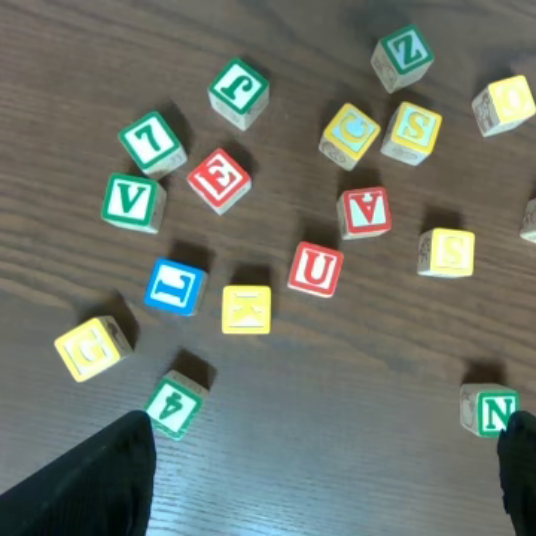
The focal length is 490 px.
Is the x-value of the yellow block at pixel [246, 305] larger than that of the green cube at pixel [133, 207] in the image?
Yes

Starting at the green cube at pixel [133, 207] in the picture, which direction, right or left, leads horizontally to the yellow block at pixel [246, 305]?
Right

